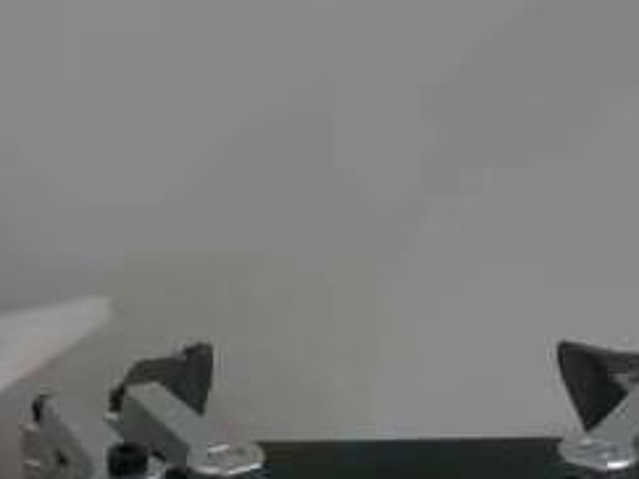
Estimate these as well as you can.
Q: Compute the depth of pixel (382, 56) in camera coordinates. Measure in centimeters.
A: about 68.2cm
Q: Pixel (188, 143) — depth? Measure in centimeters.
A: about 73.9cm
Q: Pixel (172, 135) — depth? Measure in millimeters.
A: about 740mm
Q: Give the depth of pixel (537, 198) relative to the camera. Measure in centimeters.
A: about 67.9cm
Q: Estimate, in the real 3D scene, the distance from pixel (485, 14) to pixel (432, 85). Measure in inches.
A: about 2.7in
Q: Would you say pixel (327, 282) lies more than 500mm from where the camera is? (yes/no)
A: yes
